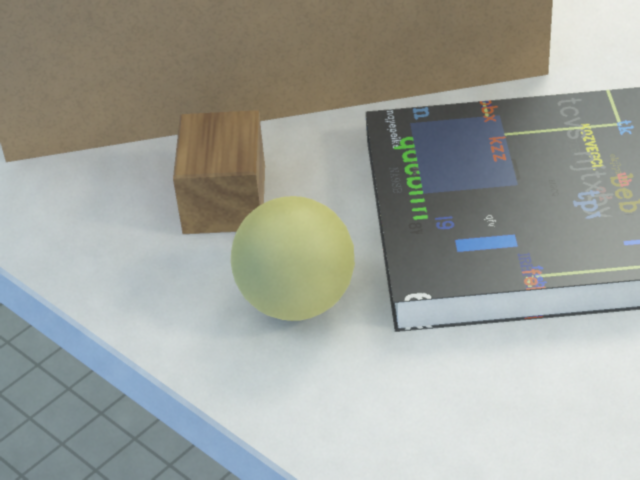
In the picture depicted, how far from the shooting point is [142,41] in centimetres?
71.7

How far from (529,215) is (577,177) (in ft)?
0.120

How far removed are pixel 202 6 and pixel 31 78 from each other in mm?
96

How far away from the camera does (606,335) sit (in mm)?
635

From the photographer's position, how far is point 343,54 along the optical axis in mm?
745

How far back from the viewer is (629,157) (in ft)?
2.275

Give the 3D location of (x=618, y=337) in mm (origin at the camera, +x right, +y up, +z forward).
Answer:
(134, -44, 634)

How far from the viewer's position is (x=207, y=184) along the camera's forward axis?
67.8 cm

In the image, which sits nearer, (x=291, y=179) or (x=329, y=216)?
(x=329, y=216)

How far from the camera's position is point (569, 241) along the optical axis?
0.652 metres

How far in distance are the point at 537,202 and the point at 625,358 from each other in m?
0.091

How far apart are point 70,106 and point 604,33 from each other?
305 mm

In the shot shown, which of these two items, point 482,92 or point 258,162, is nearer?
point 258,162

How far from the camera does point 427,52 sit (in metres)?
0.755

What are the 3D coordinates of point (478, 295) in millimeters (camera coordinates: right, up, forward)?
(71, -25, 632)

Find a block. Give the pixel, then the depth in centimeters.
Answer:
(218, 170), 67.6 centimeters

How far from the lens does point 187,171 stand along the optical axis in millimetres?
677

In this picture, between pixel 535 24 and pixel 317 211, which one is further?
pixel 535 24
